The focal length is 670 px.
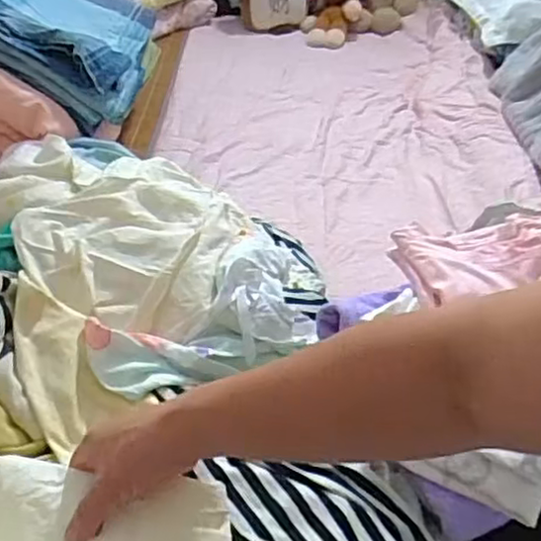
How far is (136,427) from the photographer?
0.477m

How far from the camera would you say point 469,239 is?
28.26 inches

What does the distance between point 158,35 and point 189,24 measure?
0.096 m

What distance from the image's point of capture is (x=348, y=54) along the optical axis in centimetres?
159.5

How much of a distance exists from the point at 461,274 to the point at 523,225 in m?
0.100

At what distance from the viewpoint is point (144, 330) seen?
67.2 cm

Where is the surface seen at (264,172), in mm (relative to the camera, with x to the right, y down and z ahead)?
(-13, -167, 1105)

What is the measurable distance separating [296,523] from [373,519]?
0.066 metres

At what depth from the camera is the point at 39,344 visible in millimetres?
637

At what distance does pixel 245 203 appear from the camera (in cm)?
102.8

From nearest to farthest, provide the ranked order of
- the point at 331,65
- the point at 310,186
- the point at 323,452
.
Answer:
the point at 323,452, the point at 310,186, the point at 331,65

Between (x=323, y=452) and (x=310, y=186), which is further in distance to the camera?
(x=310, y=186)

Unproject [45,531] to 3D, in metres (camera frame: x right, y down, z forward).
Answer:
(-0.170, 0.192, 0.504)

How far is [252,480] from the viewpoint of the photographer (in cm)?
55.5

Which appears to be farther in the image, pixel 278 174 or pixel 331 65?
pixel 331 65

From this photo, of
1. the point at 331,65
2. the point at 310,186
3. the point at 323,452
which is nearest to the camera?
the point at 323,452

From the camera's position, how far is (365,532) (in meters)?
0.553

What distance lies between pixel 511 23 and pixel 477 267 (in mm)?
984

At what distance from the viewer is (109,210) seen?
2.457 ft

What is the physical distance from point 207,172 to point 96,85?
0.261 meters

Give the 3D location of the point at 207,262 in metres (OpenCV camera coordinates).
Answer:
(-0.070, -0.011, 0.714)

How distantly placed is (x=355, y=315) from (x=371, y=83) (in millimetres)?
928
